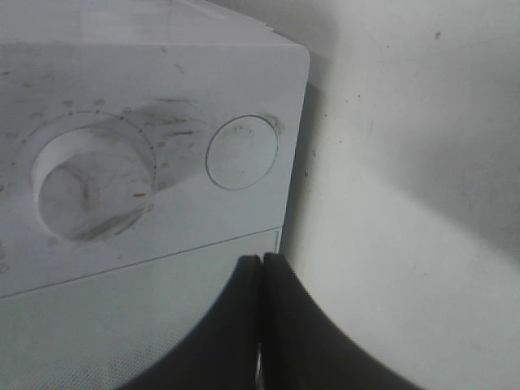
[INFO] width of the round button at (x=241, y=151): 35 millimeters.
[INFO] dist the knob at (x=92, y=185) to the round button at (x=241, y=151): 66 millimeters.
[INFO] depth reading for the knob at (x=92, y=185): 135 millimeters.
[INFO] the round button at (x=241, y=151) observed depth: 179 millimeters.
